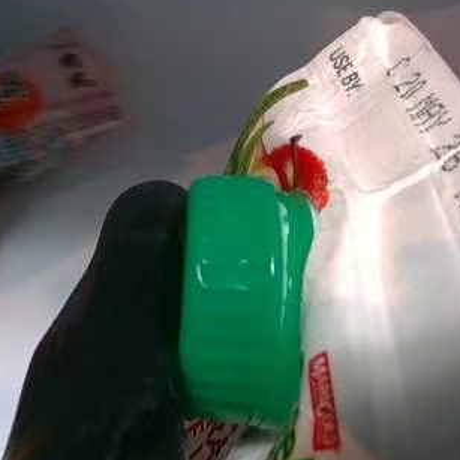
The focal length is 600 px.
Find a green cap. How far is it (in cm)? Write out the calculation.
Position in the image: (249, 230)
Edges: (234, 420), (254, 178)
Size in pixels = √((254 − 234)² + (420 − 178)²) = 243 px
True size ≈ 2.8 cm
Distance = focal length × true size ÷ size in pixels = 600 × 2.8 ÷ 243 = 6.9 cm
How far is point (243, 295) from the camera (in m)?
0.064
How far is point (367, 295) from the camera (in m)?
0.064
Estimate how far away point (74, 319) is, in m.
0.062
